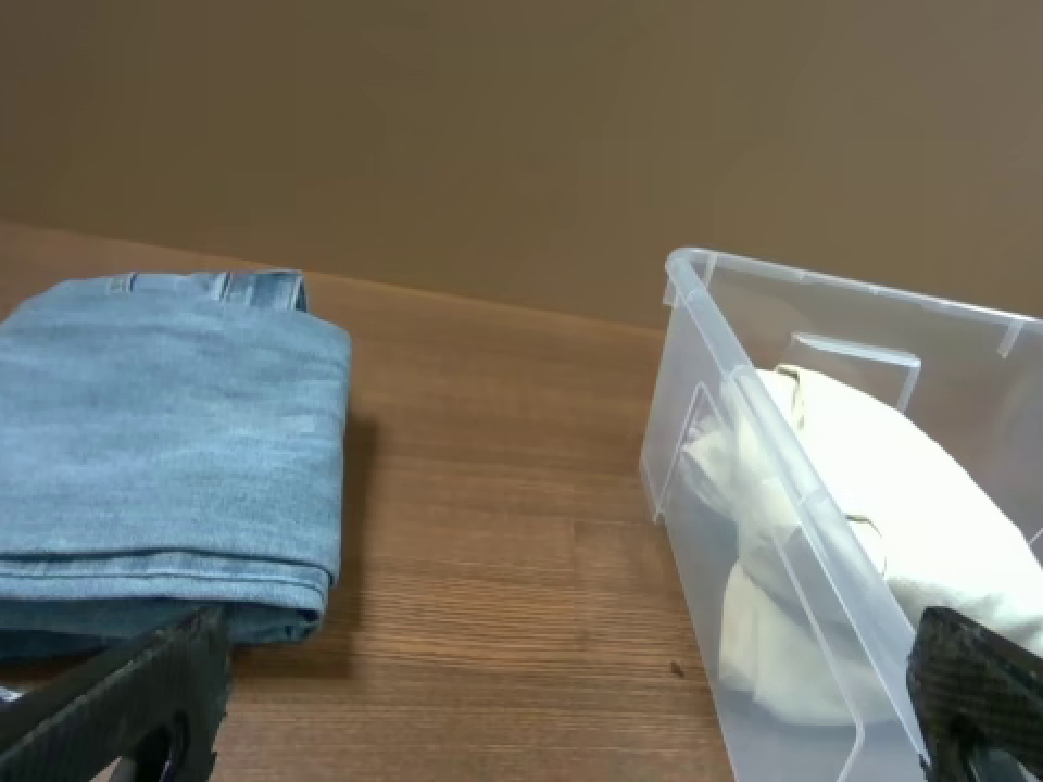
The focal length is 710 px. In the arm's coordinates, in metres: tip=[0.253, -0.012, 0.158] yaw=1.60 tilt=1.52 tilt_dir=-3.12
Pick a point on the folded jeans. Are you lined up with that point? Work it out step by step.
Folded jeans: at (120, 444)
Going straight down, the gripper lands: below the picture
Error right in the picture ≈ -0.167 m
Error up in the picture ≈ 0.177 m
Picture right, in the arm's axes = (cos(yaw), sin(yaw)) = (cos(1.60), sin(1.60)) = (-0.029, 1.000)
Picture up, in the arm's axes = (-sin(yaw), cos(yaw)) = (-1.000, -0.029)
Move = error right × picture right + error up × picture up = -0.167 × (-0.029, 1.000) + 0.177 × (-1.000, -0.029) = (-0.172, -0.172) m
Target = tip + move = (0.253, -0.012) + (-0.172, -0.172) = (0.081, -0.184) m
Length of the move = √((-0.172)² + (-0.172)²) = 0.243 m
Lined up (within 0.02 m)? 0.243 ≥ 0.02, so no
